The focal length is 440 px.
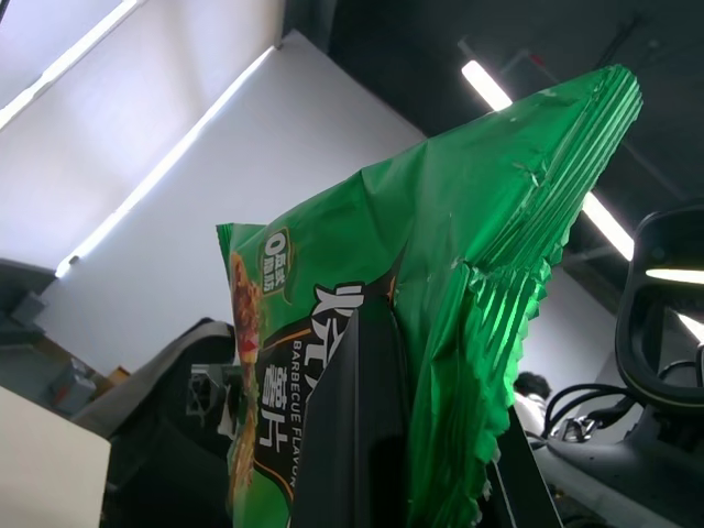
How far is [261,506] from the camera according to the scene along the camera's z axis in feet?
0.460

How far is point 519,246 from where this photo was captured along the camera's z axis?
72 millimetres

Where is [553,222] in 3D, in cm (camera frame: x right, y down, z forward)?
(3.5, -0.8, 7.4)

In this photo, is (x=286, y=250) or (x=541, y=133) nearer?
(x=541, y=133)

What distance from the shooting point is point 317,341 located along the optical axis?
12.2 cm

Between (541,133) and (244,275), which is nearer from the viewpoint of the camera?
(541,133)

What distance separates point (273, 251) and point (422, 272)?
78 millimetres

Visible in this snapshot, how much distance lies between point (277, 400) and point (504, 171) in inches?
3.75

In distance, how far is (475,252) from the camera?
0.235 feet

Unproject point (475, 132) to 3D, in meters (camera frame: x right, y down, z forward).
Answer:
(0.027, -0.030, 0.094)

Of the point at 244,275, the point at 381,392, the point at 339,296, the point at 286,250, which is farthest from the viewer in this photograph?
the point at 244,275

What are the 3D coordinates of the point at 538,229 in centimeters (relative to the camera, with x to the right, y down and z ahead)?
(3.2, -0.7, 7.3)

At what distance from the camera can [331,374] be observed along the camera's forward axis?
8.0 cm

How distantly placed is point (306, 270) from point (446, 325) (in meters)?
0.073

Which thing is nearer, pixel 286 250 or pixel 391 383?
pixel 391 383

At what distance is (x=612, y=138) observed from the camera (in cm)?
7.8

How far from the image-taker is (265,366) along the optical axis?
0.142m

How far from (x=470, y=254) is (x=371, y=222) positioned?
51 millimetres

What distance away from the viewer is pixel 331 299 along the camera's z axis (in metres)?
0.121

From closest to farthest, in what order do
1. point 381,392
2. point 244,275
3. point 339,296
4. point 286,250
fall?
point 381,392, point 339,296, point 286,250, point 244,275

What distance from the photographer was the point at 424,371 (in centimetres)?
7.0

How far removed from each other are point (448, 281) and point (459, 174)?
0.089 ft
